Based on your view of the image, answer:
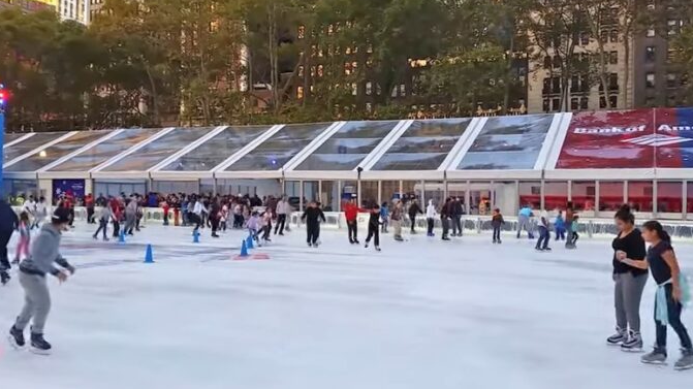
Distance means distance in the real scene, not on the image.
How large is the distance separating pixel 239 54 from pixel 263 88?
1326cm

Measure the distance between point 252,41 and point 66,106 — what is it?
1575 centimetres

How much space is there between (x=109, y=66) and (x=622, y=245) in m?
50.4

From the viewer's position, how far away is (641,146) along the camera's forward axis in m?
24.7

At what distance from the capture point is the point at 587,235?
2164 centimetres

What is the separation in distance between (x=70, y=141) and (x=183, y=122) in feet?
34.2

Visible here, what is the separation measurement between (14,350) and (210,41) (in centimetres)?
4026

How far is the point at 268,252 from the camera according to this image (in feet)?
54.1

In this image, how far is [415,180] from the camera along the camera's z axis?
2633 centimetres

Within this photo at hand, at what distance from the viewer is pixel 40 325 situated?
244 inches

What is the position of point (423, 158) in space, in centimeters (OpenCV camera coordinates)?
(287, -134, 2705)

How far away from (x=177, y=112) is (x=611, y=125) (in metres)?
34.6

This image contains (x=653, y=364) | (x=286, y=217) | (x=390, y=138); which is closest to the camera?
(x=653, y=364)

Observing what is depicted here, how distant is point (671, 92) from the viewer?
5819 centimetres

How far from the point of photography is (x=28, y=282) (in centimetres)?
602

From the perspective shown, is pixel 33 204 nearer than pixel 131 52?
Yes

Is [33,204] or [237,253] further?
[33,204]

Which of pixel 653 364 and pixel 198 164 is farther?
pixel 198 164

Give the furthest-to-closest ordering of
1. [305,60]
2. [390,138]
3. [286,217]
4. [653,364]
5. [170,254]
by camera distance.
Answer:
[305,60], [390,138], [286,217], [170,254], [653,364]

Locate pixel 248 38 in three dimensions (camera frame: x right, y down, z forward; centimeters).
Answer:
(-602, -957, 4494)

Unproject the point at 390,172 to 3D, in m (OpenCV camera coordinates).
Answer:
(1.60, -0.78, 26.39)

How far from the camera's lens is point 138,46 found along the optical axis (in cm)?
4929

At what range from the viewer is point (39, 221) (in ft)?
83.3
